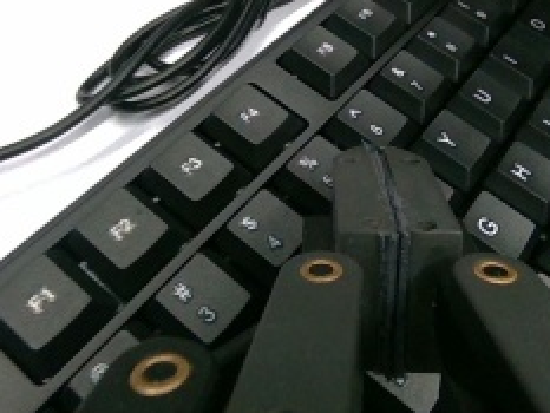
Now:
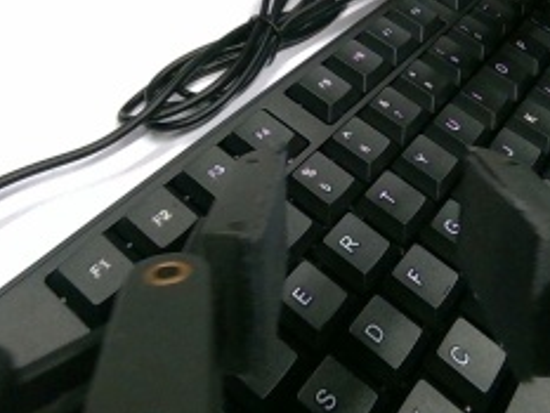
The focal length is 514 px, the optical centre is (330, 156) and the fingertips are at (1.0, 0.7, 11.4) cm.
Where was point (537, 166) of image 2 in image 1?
out of view
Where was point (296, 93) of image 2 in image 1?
[290, 61]
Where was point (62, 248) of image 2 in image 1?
out of view
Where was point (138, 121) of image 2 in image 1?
[98, 102]
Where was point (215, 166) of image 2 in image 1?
[190, 159]
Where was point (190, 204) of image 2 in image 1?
[159, 208]
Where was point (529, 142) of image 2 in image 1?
out of view
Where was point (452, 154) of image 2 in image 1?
[483, 133]
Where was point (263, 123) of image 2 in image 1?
[249, 102]
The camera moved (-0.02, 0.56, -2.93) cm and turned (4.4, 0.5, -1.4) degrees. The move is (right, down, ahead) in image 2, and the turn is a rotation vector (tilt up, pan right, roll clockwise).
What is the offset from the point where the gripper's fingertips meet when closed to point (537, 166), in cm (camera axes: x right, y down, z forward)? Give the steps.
Match in image 1: out of view, so can't triangulate
Estimated depth: about 16.5 cm
Right of the camera = (x - centre x) * depth / focal length = (537 - 330) * 16.5 / 514 = 6.6 cm
Down from the camera = (y - centre y) * depth / focal length = (166 - 156) * 16.5 / 514 = 0.3 cm
From the fingertips = (right, down, depth) - fingertips = (6.6, 0.3, 16.5) - (1.0, 0.7, 11.4) = (5.6, -0.4, 5.1) cm
Would the fingertips close on that exact spot? no
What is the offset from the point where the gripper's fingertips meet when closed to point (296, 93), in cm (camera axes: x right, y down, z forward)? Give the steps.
Match in image 1: (290, 61)
Lens distortion: small
Without the rotation = (290, 61) rotated by (-4.4, -0.5, 1.4) degrees = (288, 100)
Disparity in x = 288 - 296 = -8 px, too small to triangulate
Estimated depth: about 16.7 cm
Right of the camera = (x - centre x) * depth / focal length = (296 - 330) * 16.7 / 514 = -1.1 cm
Down from the camera = (y - centre y) * depth / focal length = (93 - 156) * 16.7 / 514 = -2.0 cm
From the fingertips = (right, down, depth) - fingertips = (-1.1, -2.0, 16.7) - (1.0, 0.7, 11.4) = (-2.1, -2.7, 5.3) cm
Would the fingertips close on that exact spot? no
